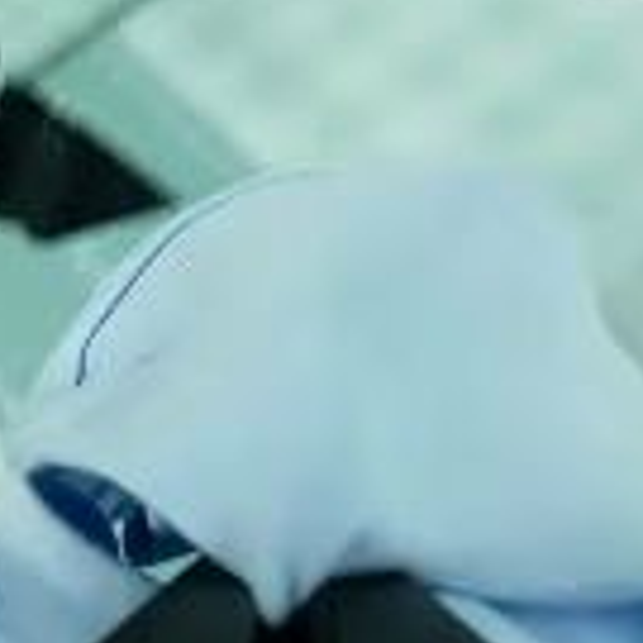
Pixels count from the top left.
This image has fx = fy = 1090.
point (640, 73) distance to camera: 72 centimetres
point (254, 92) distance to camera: 80 centimetres
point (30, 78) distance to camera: 88 centimetres
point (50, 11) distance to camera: 90 centimetres
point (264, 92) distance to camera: 80 centimetres
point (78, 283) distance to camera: 77 centimetres
